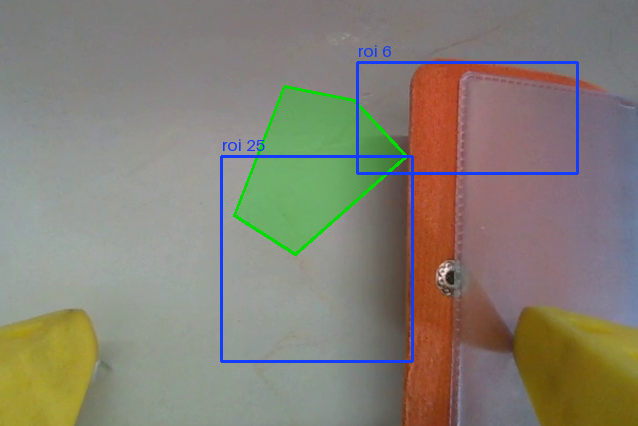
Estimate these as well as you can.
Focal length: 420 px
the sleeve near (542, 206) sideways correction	right 59 millimetres
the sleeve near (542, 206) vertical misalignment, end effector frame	up 20 millimetres
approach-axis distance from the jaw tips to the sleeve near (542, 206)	20 millimetres
